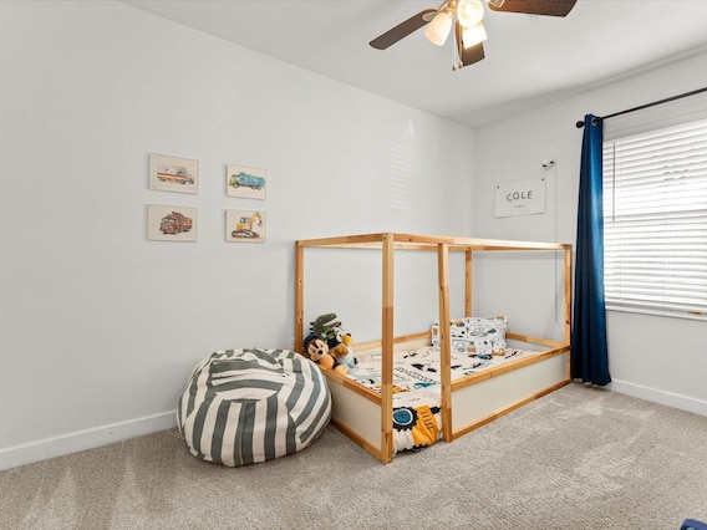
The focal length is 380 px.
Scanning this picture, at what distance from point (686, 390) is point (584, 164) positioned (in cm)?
171

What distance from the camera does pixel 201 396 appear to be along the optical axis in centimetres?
193

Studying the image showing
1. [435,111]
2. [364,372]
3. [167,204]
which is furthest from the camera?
[435,111]

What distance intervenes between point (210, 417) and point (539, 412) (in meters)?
1.98

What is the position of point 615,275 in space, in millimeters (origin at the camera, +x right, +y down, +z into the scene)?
(1984, 79, 2756)

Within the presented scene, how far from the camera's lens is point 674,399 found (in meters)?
2.44

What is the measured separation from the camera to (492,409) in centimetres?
232

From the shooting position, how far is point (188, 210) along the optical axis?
89.0 inches

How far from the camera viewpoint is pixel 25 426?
189 cm

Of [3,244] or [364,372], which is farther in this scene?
[364,372]

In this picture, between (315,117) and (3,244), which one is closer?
(3,244)

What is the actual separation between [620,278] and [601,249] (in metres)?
0.25

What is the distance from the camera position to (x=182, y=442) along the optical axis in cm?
206

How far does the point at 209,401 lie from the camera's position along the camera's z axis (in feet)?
6.19

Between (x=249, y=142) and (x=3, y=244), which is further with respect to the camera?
(x=249, y=142)

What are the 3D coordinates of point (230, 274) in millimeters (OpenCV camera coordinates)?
(-765, 58, 2403)

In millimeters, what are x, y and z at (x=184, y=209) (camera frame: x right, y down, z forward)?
(-980, -324, 2249)

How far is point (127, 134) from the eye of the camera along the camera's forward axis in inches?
82.3

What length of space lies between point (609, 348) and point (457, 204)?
178 cm

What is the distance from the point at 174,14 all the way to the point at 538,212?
2997mm

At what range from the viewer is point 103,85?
203 cm

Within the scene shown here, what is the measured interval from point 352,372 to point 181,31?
91.8 inches

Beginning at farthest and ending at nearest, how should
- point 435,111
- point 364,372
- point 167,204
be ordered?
point 435,111 > point 364,372 > point 167,204
